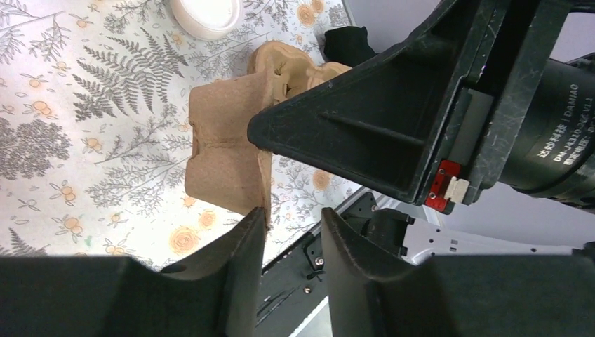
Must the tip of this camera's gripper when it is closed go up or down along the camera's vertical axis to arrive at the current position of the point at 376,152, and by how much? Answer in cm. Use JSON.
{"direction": "up", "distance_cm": 2.7}

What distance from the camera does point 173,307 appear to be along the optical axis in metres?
0.042

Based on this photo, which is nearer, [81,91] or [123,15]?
[81,91]

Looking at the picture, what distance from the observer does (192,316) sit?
0.049 metres

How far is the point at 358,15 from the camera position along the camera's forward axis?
652 millimetres

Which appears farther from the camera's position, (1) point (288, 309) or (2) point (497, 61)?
(1) point (288, 309)

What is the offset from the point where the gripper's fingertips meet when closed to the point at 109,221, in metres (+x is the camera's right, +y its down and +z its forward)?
(-0.225, 0.041, 0.210)

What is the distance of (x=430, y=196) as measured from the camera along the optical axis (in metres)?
0.119

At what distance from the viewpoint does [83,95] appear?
13.74 inches

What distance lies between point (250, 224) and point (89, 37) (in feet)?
1.240

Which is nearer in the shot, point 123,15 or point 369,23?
point 123,15

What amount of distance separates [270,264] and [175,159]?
8.73 inches

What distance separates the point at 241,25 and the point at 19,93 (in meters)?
0.299

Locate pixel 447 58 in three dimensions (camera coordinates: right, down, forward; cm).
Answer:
(5.9, -4.5, 12.0)

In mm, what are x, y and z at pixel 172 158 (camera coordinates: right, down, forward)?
(-171, -18, 406)

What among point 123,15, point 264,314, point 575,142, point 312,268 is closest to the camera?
point 575,142

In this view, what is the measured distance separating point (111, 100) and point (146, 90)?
4.3 centimetres

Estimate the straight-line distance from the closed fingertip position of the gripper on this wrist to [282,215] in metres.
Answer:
0.361

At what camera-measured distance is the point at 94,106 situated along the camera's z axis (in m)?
0.355

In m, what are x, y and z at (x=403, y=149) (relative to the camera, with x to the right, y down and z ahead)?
(0.045, -0.010, 0.130)

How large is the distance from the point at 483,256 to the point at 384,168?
3.88 inches

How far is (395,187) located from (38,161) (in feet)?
1.240

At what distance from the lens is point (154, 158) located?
39.2 centimetres

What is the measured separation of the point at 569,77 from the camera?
0.117m

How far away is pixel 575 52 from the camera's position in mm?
466

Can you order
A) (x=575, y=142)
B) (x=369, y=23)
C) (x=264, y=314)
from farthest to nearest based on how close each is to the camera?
(x=369, y=23), (x=264, y=314), (x=575, y=142)

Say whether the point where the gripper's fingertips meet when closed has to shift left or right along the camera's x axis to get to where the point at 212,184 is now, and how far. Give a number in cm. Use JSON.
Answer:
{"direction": "left", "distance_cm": 4.4}
